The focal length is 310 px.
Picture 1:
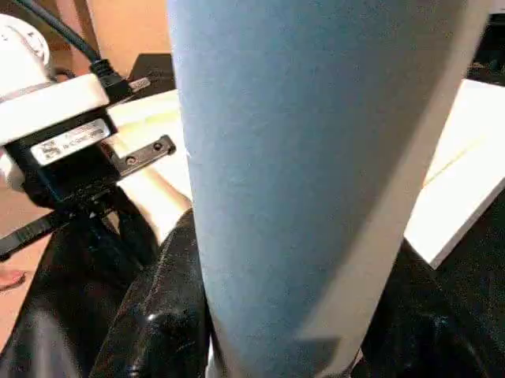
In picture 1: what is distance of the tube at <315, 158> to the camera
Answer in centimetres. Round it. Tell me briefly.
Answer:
Maybe 4 cm.
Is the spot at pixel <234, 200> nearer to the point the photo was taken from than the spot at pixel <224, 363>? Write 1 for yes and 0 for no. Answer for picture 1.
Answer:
1
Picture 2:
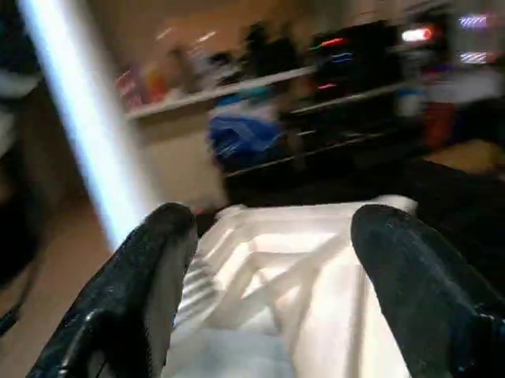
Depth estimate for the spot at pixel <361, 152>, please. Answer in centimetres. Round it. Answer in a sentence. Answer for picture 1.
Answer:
The depth is 4 cm.
